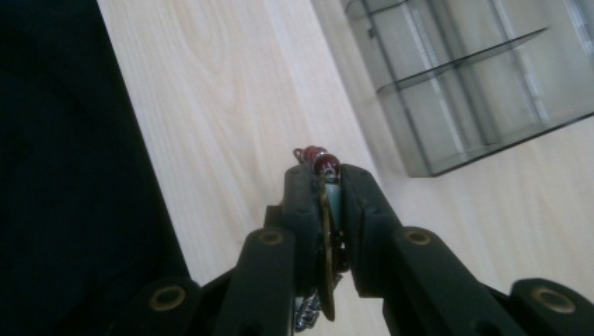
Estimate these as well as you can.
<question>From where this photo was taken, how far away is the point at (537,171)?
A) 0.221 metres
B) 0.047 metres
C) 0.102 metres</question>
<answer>A</answer>
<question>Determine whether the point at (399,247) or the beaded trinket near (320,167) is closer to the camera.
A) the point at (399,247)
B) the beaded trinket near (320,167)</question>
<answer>A</answer>
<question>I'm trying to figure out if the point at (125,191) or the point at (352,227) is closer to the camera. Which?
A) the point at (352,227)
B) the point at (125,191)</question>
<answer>A</answer>
